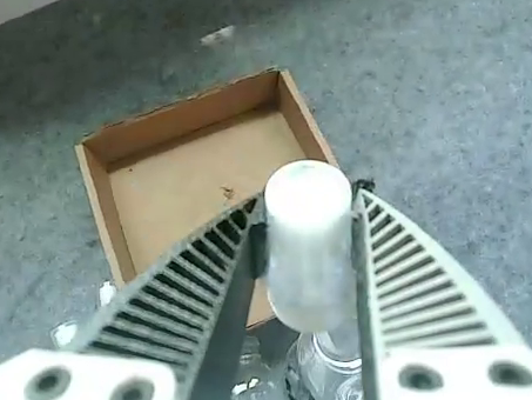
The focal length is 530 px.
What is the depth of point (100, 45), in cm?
44.3
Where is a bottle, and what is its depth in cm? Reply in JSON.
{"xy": [258, 392], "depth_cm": 32.5}
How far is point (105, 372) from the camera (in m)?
0.076
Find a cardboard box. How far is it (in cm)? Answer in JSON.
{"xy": [162, 171], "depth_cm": 39.2}
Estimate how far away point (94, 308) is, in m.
0.350
